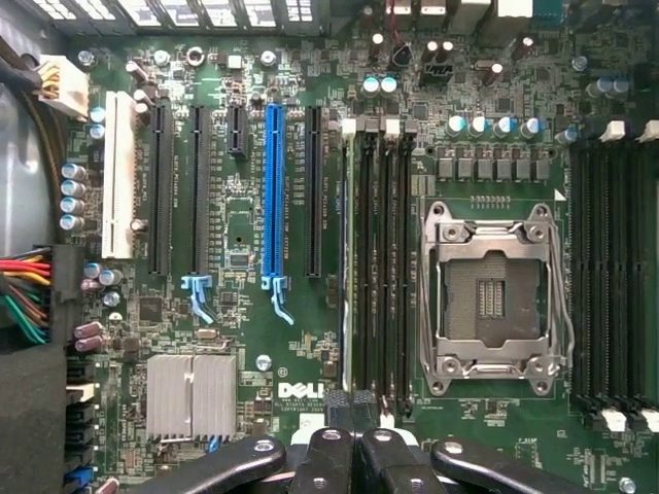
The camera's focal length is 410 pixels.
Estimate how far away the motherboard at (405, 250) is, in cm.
22.1
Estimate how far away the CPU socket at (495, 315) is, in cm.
21.8
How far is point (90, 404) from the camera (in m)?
0.216
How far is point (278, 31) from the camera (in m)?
0.219
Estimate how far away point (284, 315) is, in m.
0.204
